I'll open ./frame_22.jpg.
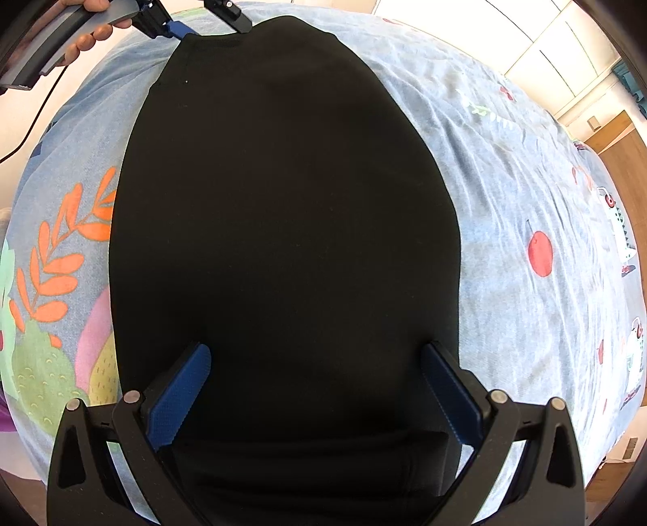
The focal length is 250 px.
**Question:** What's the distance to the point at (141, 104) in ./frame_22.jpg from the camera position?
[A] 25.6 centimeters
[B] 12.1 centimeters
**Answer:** B

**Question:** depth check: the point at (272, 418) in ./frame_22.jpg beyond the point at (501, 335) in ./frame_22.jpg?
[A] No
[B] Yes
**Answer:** A

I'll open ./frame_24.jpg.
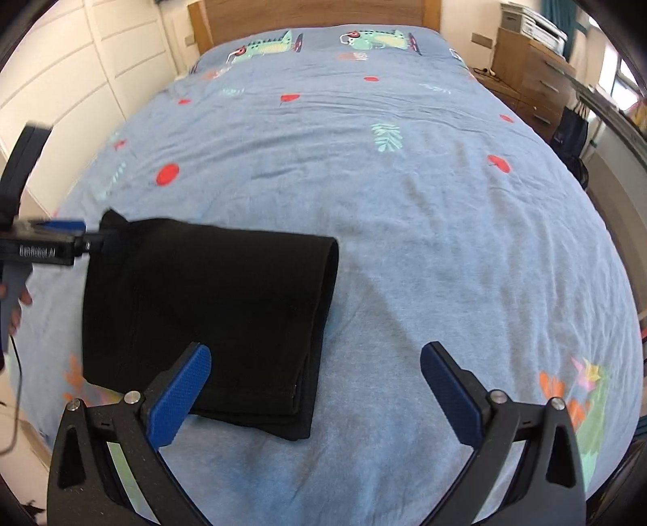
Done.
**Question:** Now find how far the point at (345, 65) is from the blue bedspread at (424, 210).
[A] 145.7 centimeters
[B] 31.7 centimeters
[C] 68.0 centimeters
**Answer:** C

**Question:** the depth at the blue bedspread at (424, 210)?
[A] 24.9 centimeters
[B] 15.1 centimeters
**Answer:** A

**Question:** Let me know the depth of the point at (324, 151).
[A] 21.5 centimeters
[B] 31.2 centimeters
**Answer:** B

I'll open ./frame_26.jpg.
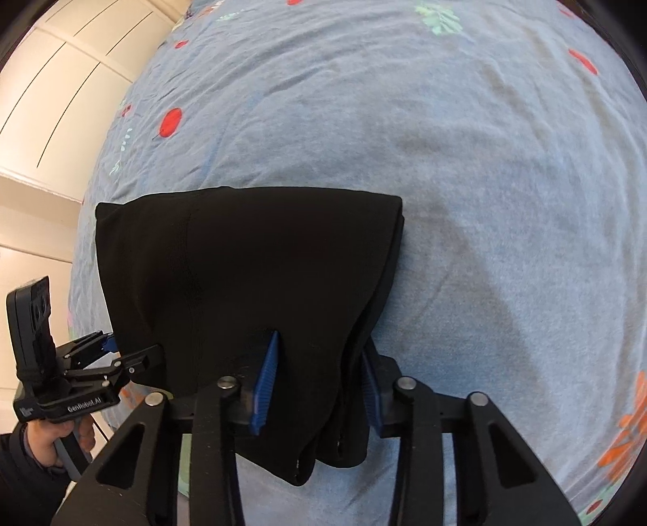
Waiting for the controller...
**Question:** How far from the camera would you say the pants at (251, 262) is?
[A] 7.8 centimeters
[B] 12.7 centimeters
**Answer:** B

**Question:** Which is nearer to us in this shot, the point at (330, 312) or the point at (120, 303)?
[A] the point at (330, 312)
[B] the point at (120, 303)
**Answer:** A

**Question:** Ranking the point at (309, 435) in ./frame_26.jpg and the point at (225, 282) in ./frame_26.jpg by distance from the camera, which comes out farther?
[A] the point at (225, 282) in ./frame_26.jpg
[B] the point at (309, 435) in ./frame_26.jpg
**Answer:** A

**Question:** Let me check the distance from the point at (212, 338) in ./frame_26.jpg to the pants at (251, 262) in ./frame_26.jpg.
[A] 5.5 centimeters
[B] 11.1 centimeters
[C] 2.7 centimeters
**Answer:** A

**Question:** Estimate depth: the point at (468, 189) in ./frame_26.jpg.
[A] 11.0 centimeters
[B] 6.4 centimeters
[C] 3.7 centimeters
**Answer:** A

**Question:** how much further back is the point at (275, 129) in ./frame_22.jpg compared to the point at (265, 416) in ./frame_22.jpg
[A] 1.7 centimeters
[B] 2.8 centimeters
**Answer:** B

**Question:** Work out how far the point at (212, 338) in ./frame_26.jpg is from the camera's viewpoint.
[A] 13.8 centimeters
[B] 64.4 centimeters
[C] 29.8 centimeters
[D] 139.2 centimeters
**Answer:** A

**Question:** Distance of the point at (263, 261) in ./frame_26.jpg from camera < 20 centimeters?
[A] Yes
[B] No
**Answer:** A

